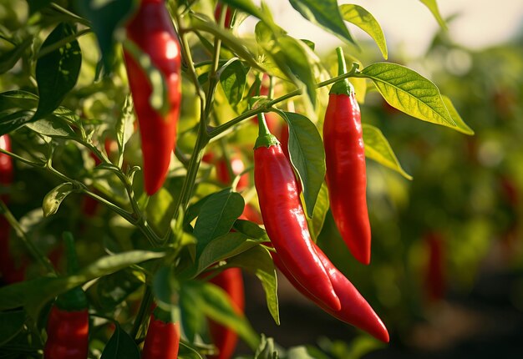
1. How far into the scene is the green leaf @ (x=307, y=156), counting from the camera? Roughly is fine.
About 0.53 metres.
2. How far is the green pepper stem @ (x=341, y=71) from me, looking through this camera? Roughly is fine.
0.57 metres, roughly.
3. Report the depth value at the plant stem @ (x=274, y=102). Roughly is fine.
That's 0.53 metres.
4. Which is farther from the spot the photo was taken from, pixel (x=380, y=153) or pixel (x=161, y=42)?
pixel (x=380, y=153)
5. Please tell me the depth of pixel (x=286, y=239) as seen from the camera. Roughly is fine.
0.53 metres or so.
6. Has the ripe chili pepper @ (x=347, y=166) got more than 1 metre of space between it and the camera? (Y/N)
N
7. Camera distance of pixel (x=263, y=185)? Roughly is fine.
Somewhere near 0.55 metres.
